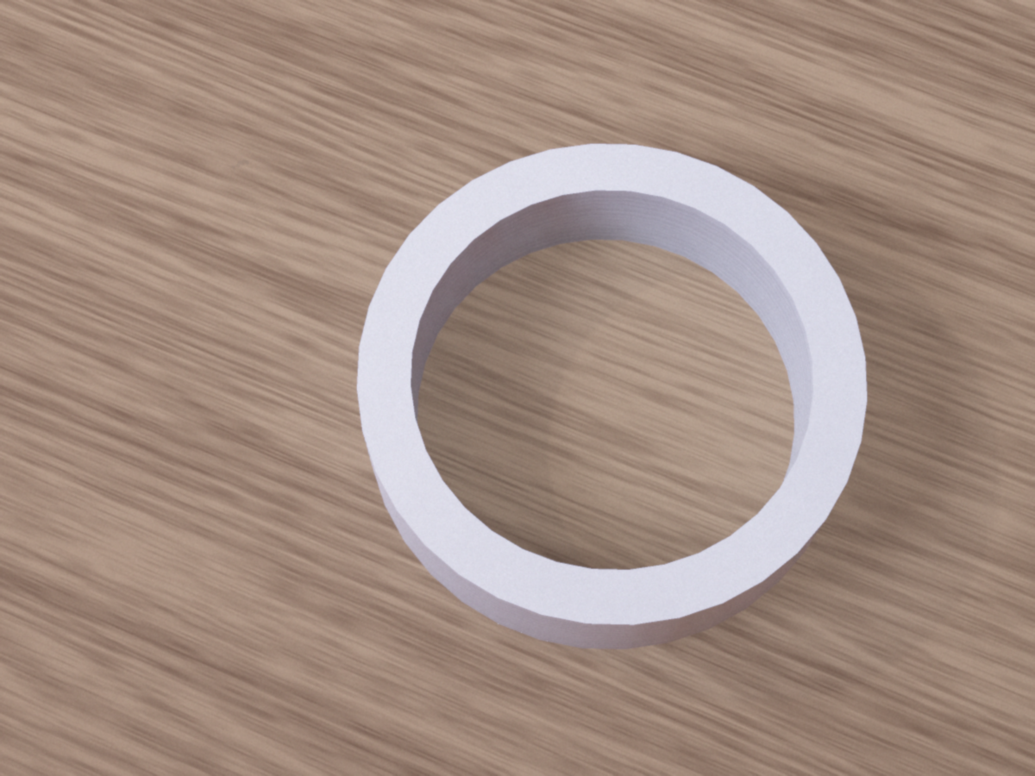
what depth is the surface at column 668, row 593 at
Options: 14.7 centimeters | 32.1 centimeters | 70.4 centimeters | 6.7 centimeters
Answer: 32.1 centimeters
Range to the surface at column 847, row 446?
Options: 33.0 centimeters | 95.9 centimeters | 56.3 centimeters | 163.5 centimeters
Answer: 33.0 centimeters
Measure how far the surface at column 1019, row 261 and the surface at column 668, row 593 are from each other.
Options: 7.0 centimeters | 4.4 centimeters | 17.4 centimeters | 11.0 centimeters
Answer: 11.0 centimeters
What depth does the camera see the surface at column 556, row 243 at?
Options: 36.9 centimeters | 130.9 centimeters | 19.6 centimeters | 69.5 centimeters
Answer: 36.9 centimeters
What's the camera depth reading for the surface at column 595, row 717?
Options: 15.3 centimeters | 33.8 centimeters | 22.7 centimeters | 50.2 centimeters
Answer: 33.8 centimeters
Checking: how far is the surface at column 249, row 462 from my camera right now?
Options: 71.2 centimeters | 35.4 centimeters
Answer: 35.4 centimeters
